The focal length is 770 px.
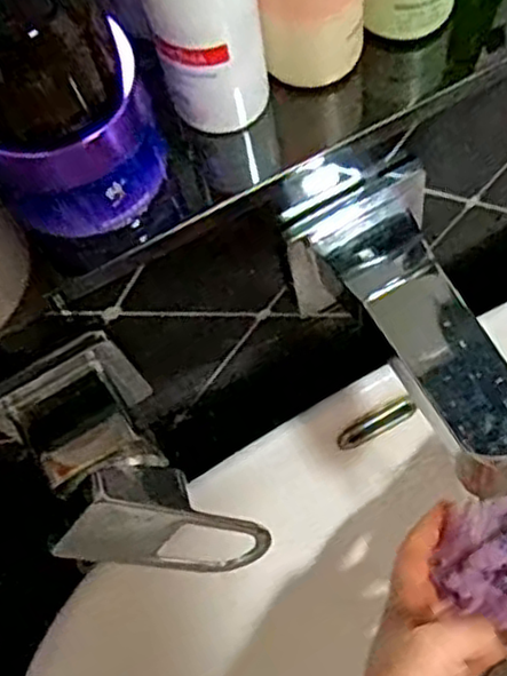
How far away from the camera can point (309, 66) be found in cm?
28.7

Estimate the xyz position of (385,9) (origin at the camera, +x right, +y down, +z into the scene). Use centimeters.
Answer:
(4.7, -10.8, 28.5)

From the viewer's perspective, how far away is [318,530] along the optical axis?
490 mm

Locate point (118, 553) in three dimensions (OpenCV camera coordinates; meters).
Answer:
(-0.054, 0.088, 0.308)

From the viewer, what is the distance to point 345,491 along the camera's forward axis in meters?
0.490

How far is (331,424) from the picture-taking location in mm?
462

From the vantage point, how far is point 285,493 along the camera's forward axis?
47.9cm

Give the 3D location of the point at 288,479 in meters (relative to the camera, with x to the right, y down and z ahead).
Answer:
(0.023, 0.090, 0.477)

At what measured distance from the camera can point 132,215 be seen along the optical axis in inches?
10.59

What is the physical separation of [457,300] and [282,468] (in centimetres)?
20.4

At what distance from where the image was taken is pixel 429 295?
0.304m

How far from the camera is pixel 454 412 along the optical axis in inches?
11.24

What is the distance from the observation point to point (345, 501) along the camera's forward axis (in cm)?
49.1
